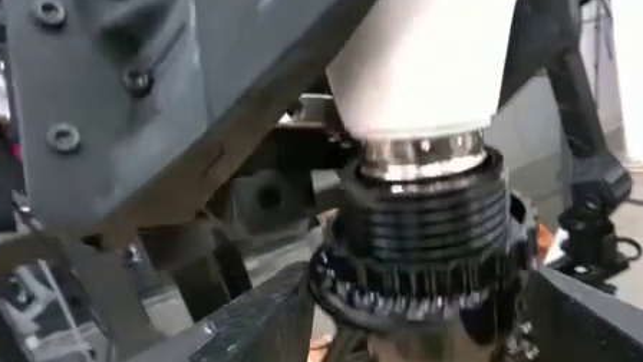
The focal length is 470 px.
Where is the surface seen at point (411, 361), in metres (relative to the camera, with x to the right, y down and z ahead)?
(0.019, 0.039, 0.096)

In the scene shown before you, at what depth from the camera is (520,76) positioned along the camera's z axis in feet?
0.403

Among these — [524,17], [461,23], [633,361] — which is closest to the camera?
[633,361]

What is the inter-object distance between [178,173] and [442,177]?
0.052m

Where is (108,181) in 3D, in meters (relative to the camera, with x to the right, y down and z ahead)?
(-0.044, 0.000, 0.101)

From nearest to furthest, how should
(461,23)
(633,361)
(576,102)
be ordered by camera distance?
(633,361), (461,23), (576,102)

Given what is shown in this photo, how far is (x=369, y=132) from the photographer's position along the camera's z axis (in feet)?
0.308

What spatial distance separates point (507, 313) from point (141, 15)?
0.319ft

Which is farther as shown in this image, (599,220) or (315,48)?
(599,220)

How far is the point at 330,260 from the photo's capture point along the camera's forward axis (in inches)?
4.02

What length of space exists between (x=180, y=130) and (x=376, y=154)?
38mm

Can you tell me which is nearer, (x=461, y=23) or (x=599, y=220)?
(x=461, y=23)

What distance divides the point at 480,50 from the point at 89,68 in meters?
0.079

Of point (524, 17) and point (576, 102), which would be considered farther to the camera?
point (576, 102)

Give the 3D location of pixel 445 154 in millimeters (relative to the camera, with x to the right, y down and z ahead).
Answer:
(25, -5, 90)

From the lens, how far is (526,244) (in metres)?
0.098

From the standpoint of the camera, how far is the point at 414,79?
8.8 cm

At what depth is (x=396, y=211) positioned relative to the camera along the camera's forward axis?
9.1 centimetres

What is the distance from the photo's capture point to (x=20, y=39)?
0.325 feet

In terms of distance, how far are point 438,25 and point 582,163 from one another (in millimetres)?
645

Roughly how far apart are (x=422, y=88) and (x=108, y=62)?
65 millimetres

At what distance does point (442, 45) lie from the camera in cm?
8.5

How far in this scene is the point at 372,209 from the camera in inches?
3.69
